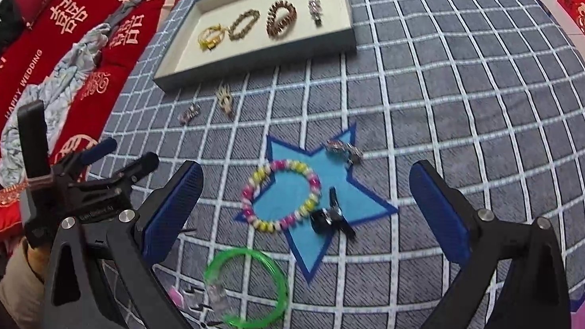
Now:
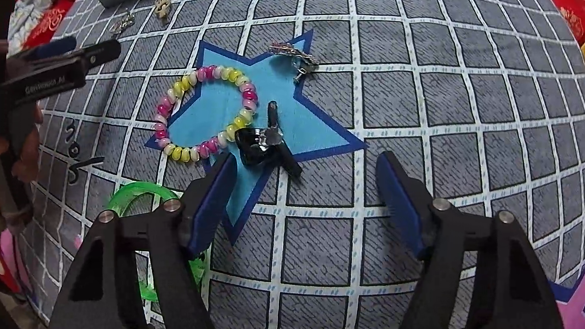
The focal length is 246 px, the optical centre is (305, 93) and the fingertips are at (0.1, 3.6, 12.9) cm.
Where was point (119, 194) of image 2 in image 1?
[217, 256]
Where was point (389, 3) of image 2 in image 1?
[414, 88]
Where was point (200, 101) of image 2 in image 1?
[275, 186]
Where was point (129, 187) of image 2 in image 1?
[225, 251]
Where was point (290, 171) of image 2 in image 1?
[347, 233]
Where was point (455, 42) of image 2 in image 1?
[469, 114]
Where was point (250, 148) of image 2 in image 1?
[319, 221]
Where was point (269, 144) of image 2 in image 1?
[333, 219]
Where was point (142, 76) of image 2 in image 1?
[220, 164]
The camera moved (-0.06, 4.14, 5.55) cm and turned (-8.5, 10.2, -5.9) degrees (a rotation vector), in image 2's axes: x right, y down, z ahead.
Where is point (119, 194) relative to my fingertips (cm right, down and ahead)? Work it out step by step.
In image 1: (217, 256)
Lens distortion: too large to triangulate
Depth by eye: about 11.0 cm
Right of the camera: about -11.5 cm
Down from the camera: about 6.2 cm
Offset = (right, down, depth) - fingertips = (-11.5, 6.2, 11.0) - (0.1, 3.6, 12.9) = (-11.6, 2.6, -1.9) cm
Between the fingers? no
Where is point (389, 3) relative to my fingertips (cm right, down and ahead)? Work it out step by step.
In image 1: (414, 88)
Lens distortion: too large to triangulate
Depth by eye: about 18.0 cm
Right of the camera: about 6.8 cm
Down from the camera: about -7.2 cm
Offset = (right, down, depth) - fingertips = (6.8, -7.2, 18.0) - (0.1, 3.6, 12.9) = (6.7, -10.8, 5.1) cm
Between the fingers? no
